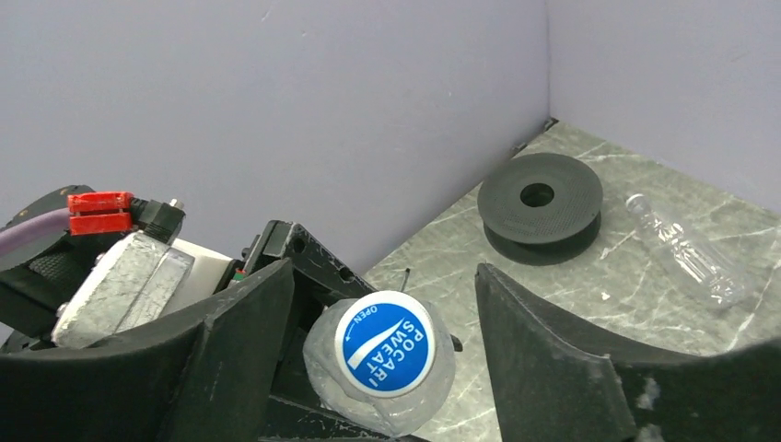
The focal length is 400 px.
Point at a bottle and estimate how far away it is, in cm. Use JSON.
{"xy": [706, 275], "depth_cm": 54.0}
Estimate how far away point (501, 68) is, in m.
0.732
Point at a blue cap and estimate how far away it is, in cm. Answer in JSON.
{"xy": [383, 344], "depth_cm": 11.9}
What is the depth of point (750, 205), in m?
0.606
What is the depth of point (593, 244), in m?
0.651
